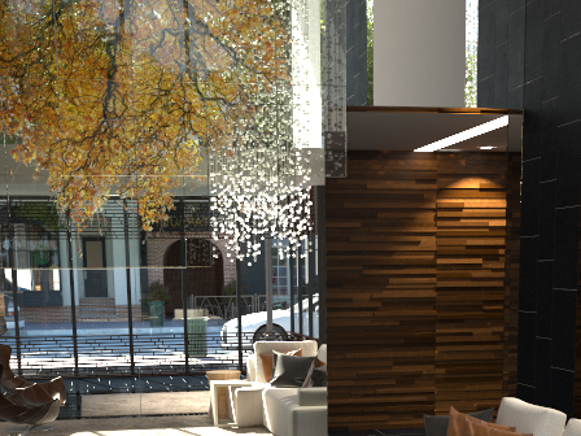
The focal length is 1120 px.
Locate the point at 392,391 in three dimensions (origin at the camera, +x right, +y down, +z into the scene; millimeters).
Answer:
(1053, 1759, 11514)

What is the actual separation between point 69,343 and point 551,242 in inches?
139

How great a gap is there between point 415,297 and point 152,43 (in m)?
5.06

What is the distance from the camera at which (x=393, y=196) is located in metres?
11.6

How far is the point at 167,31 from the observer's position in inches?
293

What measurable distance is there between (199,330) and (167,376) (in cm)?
41

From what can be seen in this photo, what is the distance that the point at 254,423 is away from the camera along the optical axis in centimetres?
833

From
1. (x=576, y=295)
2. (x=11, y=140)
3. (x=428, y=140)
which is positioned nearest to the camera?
(x=11, y=140)

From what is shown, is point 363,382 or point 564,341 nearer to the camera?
point 564,341

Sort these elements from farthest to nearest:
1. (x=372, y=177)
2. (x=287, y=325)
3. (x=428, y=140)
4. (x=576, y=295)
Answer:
(x=372, y=177)
(x=428, y=140)
(x=287, y=325)
(x=576, y=295)

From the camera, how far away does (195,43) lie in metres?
7.46

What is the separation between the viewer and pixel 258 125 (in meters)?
7.51

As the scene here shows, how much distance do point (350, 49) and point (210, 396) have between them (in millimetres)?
2696

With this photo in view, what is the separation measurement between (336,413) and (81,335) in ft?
13.1

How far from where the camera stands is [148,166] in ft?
24.2

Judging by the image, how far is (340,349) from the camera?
11460 millimetres

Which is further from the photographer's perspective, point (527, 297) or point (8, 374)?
point (527, 297)

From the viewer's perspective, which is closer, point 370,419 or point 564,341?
point 564,341

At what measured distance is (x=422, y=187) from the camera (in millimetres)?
11663

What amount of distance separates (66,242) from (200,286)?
133 centimetres

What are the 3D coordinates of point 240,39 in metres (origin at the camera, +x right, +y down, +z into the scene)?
(-0.31, -1.07, 7.51)

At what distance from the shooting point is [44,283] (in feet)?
26.6

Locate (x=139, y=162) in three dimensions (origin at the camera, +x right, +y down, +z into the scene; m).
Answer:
(-0.95, -0.32, 7.36)
